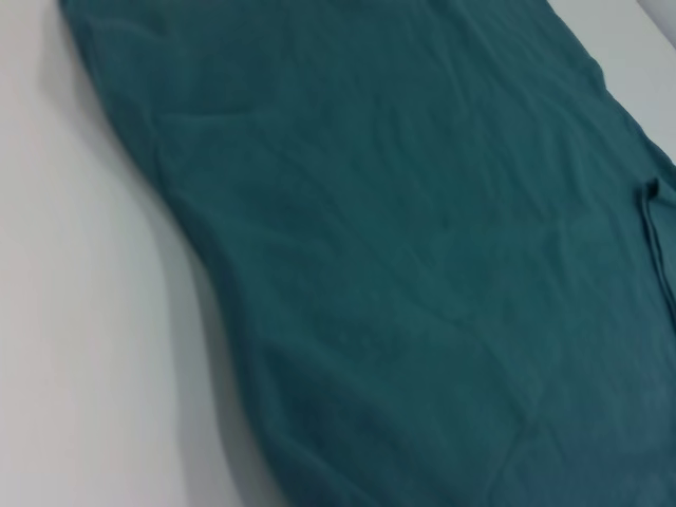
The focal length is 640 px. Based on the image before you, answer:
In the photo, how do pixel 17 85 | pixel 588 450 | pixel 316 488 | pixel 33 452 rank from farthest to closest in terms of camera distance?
1. pixel 588 450
2. pixel 17 85
3. pixel 316 488
4. pixel 33 452

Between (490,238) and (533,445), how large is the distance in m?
0.122

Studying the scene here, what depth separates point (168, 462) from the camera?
198 mm

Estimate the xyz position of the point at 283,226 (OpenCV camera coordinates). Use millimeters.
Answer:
(-21, -14, 278)

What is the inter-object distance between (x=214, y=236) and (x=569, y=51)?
48.9 centimetres

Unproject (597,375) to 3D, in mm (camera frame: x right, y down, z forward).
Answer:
(138, 61, 338)

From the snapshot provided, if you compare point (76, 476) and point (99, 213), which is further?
point (99, 213)

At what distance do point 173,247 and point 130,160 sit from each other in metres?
0.043

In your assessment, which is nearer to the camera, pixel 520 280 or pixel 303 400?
pixel 303 400

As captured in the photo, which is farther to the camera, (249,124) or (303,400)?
(249,124)

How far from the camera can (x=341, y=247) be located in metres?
0.290

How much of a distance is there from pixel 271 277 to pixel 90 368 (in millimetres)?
79

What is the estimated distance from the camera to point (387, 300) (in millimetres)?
285

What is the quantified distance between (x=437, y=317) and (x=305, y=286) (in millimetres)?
70

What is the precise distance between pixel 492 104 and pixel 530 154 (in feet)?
0.157

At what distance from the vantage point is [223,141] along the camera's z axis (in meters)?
0.290

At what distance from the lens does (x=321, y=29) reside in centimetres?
40.1

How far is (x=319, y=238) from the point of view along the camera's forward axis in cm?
28.7

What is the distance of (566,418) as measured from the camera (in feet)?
0.994

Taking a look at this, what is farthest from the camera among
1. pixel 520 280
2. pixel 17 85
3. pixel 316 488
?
pixel 520 280

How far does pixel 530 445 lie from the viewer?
0.280 metres

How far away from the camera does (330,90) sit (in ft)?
1.196

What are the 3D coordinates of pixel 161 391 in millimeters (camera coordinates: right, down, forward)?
(-55, 43, 210)
